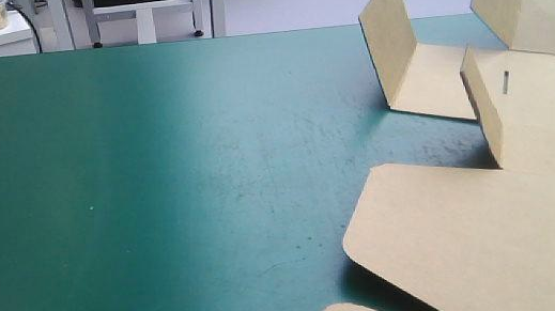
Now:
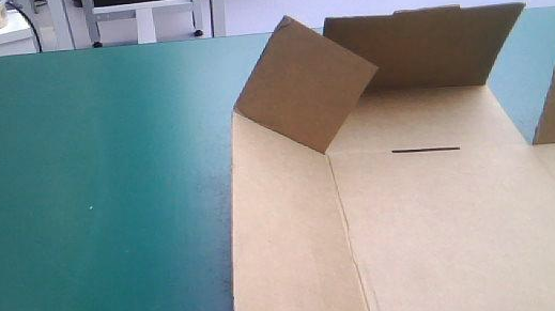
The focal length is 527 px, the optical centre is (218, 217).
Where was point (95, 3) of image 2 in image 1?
[95, 4]
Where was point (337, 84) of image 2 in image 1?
moved
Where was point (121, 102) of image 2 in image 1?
[121, 102]
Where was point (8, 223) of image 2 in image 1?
[8, 224]
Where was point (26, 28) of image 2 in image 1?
[26, 28]
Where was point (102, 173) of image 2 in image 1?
[102, 174]
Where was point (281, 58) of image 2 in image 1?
moved
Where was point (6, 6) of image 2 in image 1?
[7, 7]
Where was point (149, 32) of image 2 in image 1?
[149, 32]
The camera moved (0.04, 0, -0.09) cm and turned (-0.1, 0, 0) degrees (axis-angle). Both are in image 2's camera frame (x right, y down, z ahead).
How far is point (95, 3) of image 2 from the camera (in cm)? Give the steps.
Same point in image 1: (95, 4)
Lens distortion: small
Without the rotation = (95, 4) rotated by (0.1, 0, 0) degrees = (95, 3)
Parallax in x = 95 - 95 = 0 px, too small to triangulate
Depth ~ 221.6 cm
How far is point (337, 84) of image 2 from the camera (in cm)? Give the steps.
Same point in image 1: it moved, so can't triangulate
Depth ~ 42.8 cm
